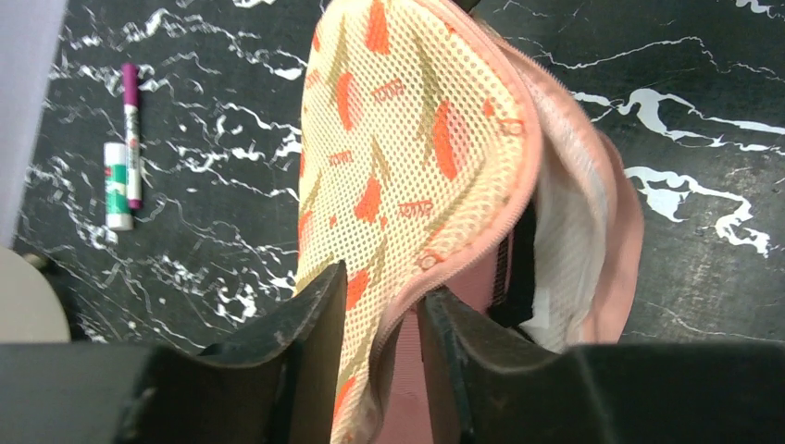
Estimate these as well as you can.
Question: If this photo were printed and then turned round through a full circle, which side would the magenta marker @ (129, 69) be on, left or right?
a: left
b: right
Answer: a

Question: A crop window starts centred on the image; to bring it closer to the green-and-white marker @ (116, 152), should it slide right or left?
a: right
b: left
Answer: b

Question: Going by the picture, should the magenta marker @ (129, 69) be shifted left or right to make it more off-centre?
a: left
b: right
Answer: a

